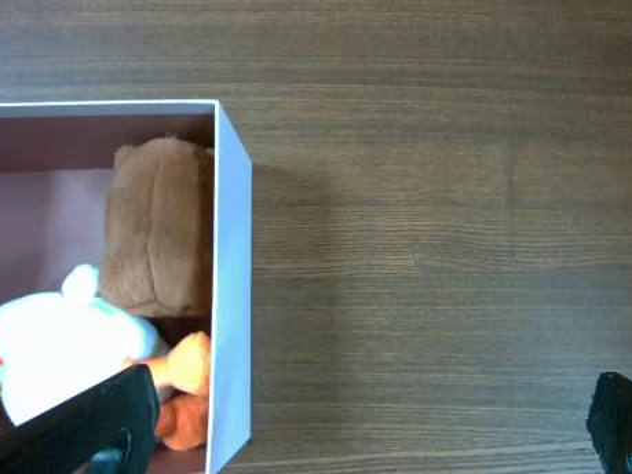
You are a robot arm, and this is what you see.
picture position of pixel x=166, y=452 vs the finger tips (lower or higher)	lower
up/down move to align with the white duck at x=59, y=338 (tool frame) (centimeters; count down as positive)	8.2
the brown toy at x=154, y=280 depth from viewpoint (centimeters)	23.9
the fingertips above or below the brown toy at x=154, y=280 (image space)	below
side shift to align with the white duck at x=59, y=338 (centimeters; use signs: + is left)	17.2
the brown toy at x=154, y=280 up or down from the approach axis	down
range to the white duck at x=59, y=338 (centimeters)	23.5
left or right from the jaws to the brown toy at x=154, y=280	left
